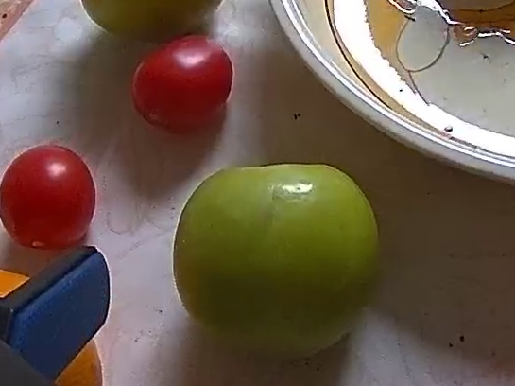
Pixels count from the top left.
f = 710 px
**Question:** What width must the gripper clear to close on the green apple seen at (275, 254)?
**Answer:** about 2.0 in

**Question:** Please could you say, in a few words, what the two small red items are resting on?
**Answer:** A pale, marked surface

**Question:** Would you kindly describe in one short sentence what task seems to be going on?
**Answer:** The gripper seems to be positioned for handling the produce, though the exact task isn't clear.

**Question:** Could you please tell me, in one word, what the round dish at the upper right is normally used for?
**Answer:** Serving

